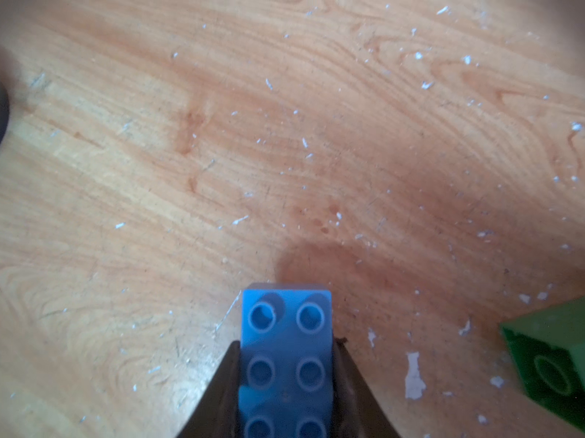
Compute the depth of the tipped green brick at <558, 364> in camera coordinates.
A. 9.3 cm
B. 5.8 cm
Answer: A
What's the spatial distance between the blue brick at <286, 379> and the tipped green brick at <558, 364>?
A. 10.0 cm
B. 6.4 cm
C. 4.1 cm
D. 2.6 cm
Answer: A
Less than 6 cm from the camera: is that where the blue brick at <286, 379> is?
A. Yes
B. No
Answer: B
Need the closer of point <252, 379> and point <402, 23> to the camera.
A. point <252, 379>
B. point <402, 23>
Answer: A
